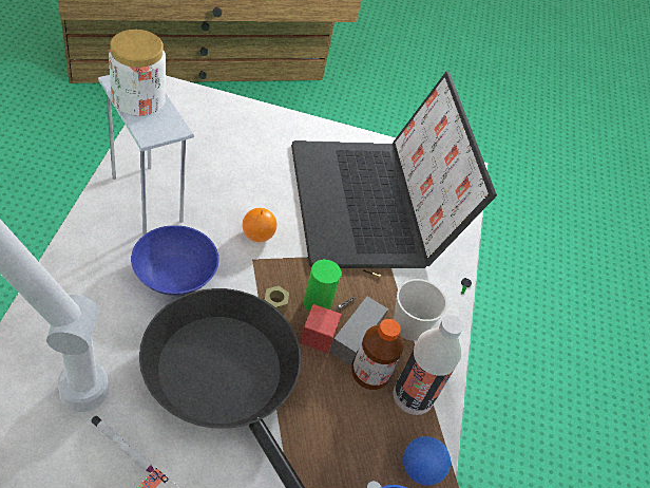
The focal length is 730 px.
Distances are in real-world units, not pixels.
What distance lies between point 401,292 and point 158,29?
60.71 inches

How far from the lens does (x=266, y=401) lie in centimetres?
108.1

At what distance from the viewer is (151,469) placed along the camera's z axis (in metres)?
0.98

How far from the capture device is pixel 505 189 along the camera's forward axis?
2.46 m

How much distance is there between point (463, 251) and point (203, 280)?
19.19 inches

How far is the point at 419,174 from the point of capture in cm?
137.8

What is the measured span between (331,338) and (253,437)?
19.3cm

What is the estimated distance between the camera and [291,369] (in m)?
1.09

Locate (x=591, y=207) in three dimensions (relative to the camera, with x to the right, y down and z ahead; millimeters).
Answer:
(895, -122, 2475)

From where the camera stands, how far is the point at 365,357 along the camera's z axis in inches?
42.56

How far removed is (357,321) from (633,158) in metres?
1.91

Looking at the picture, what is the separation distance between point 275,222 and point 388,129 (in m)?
1.38

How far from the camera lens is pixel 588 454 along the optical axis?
186.8 cm

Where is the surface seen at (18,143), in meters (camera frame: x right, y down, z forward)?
(-0.952, -0.313, 2.219)

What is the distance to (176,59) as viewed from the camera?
2.46 metres

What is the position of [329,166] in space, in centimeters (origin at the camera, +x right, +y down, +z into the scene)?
(0.9, -15.2, 142.0)

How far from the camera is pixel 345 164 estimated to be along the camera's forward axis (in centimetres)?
143.0

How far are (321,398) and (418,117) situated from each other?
607 millimetres
